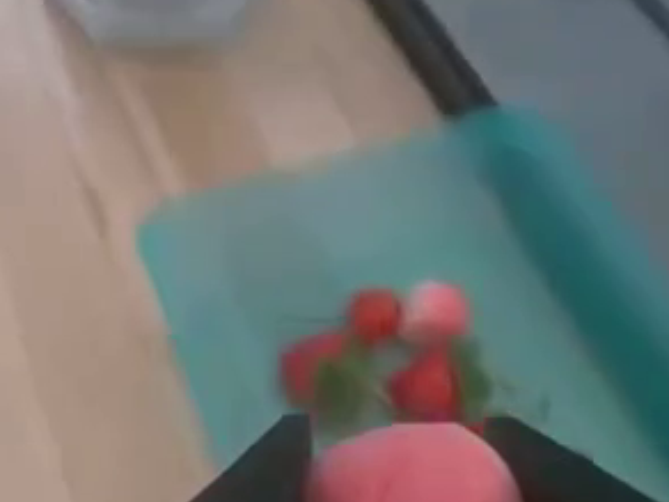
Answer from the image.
* **camera-to-pink berry at (438,310) distance:** 32.2 centimeters.
* **the pink berry at (438,310) breadth:** 2.8 centimeters.
* **depth to the red strawberry at (321,347):** 31.0 centimeters.
